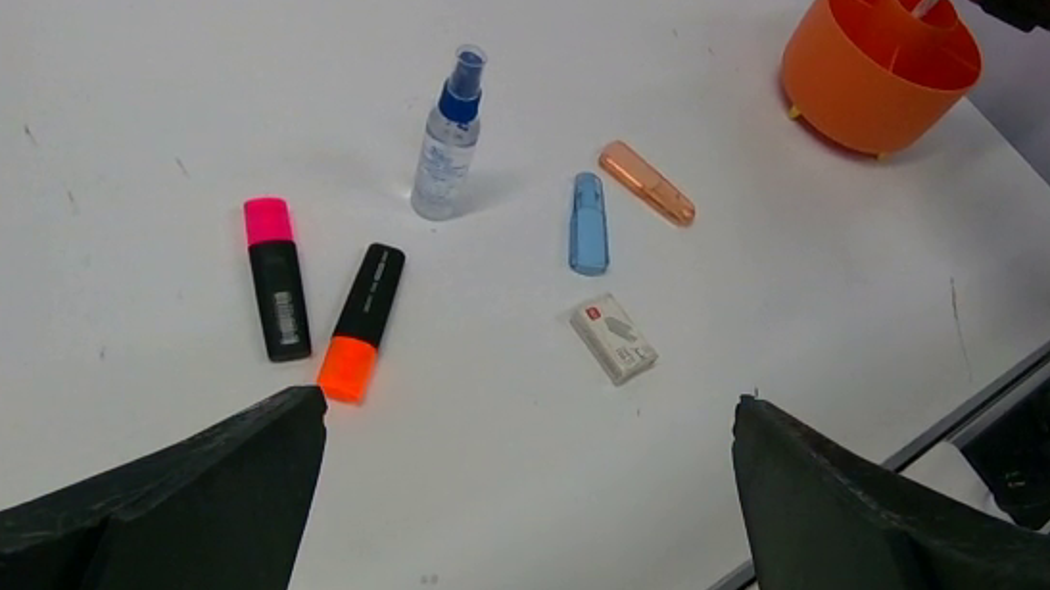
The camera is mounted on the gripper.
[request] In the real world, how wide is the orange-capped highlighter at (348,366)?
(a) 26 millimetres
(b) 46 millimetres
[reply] (a)
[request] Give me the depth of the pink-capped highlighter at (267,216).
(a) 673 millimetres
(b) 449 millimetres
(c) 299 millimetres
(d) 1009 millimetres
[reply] (b)
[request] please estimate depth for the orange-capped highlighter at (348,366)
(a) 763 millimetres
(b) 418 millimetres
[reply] (b)
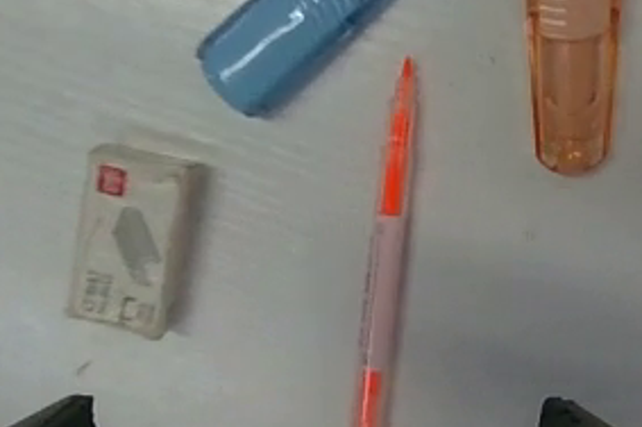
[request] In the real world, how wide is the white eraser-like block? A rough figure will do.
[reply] 31 millimetres
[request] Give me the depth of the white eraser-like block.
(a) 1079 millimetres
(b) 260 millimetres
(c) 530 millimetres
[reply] (b)
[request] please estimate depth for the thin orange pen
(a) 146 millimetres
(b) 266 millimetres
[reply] (b)
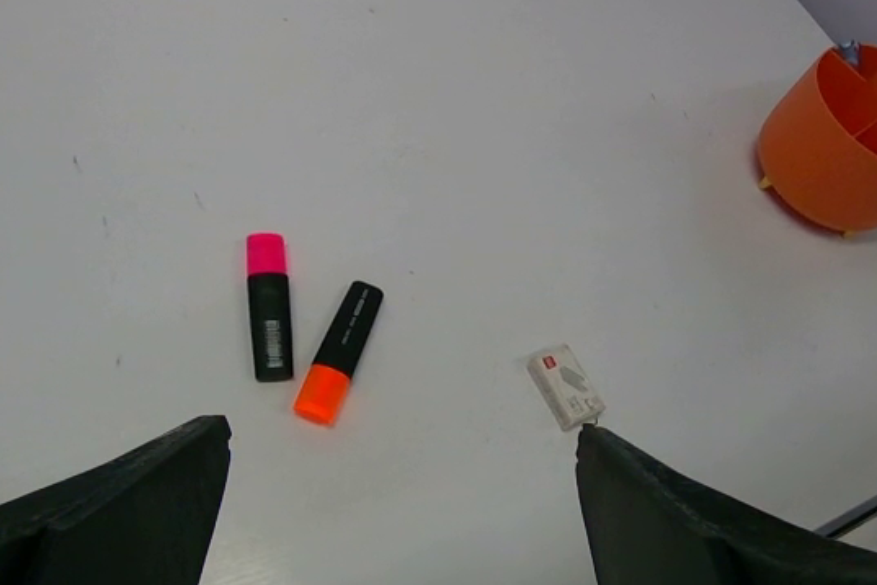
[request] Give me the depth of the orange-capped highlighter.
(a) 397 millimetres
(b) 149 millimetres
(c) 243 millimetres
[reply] (a)
